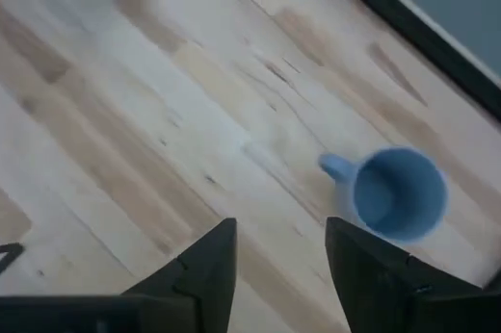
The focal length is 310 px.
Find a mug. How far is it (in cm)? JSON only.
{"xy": [390, 186], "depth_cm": 36.8}
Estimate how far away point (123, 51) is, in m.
0.40
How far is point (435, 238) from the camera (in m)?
0.37
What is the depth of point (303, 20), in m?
0.40
